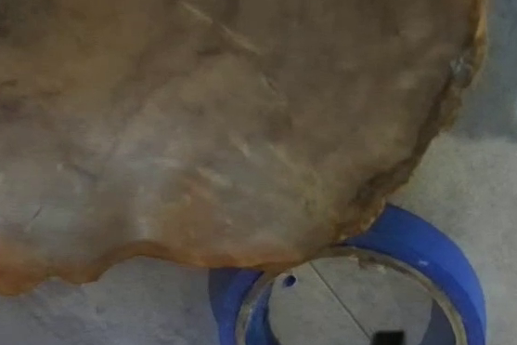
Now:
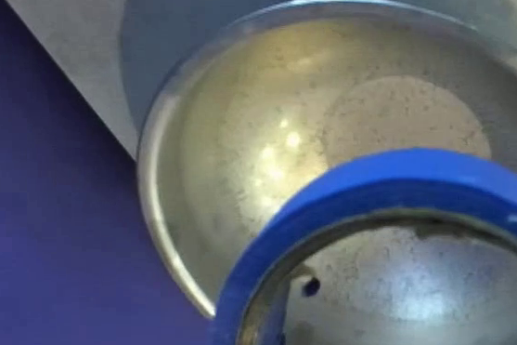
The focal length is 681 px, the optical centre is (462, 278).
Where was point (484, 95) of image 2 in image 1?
out of view
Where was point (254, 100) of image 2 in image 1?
out of view
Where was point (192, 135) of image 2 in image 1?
out of view
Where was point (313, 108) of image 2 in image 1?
out of view
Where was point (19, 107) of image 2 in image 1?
out of view
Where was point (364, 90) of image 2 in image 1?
out of view
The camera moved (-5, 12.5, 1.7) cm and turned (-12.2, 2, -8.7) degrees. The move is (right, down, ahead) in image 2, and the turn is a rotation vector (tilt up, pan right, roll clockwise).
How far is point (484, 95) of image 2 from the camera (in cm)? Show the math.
In image 1: out of view, so can't triangulate
Estimated depth: about 29.9 cm
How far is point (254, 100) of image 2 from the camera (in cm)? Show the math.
In image 1: out of view, so can't triangulate
Estimated depth: about 29.6 cm
